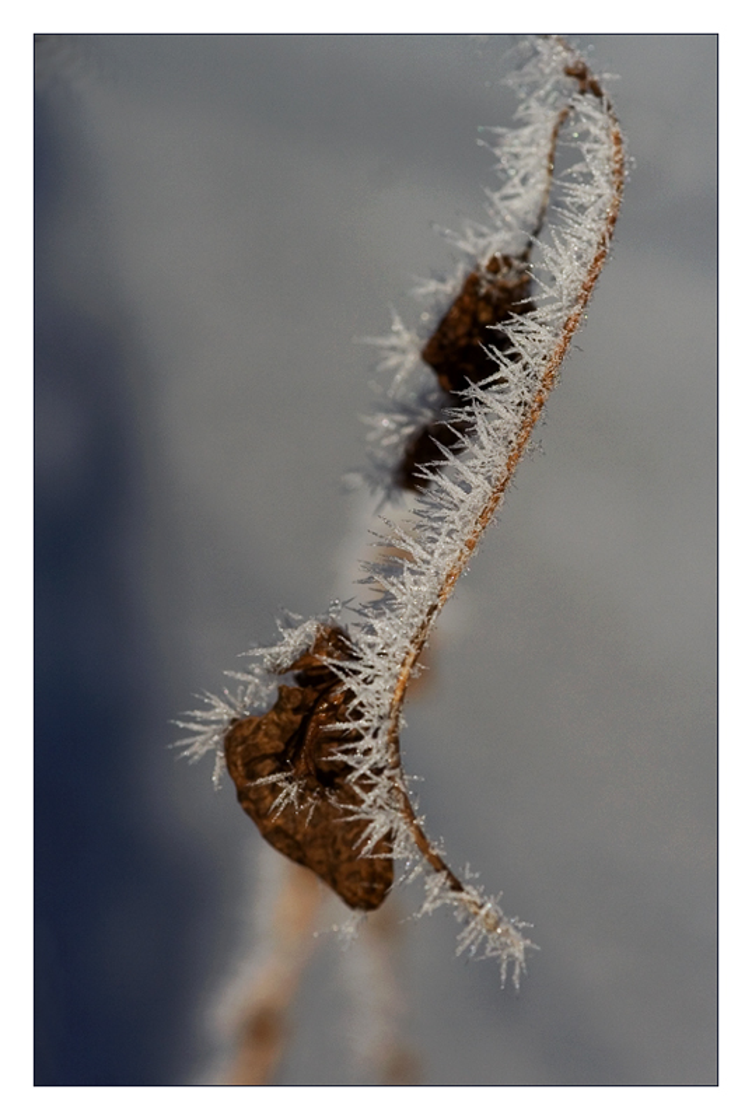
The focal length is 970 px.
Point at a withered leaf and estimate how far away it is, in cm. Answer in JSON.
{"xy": [314, 774], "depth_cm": 7.9}
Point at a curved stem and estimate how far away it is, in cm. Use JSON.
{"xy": [513, 461], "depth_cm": 6.8}
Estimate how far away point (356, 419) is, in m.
0.11
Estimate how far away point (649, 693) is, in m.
0.11
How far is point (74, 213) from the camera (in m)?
0.10
